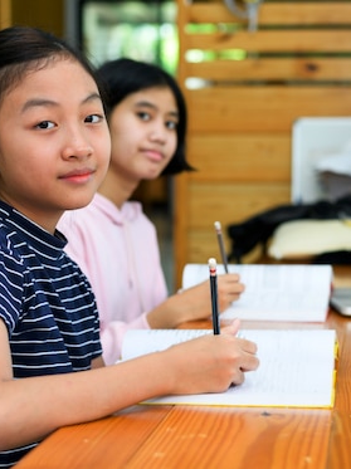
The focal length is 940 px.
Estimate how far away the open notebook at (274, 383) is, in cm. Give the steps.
Opposite edges: (121, 360), (335, 360)
Real size: about 23.7 cm
Apparent size = 335 - 121 = 214 px
Distance from the camera = focal length * real size / apparent size = 940 * 23.7 / 214 = 104.1 cm
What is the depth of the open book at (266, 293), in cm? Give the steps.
Opposite edges: (182, 288), (330, 289)
Real size: about 25.4 cm
Apparent size = sqrt((330 - 182)^2 + (289 - 288)^2) = 148 px
Distance from the camera = focal length * real size / apparent size = 940 * 25.4 / 148 = 161.3 cm
